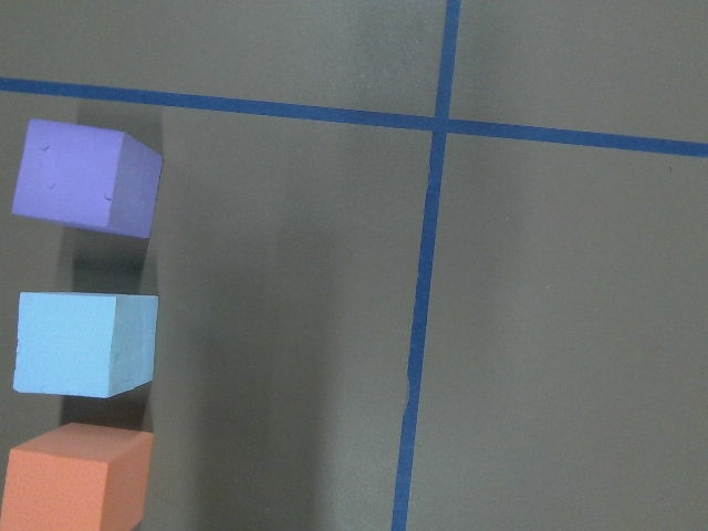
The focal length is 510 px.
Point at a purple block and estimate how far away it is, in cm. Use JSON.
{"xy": [86, 177], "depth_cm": 31.2}
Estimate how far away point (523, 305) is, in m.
0.360
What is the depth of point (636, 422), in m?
0.354
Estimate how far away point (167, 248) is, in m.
0.370
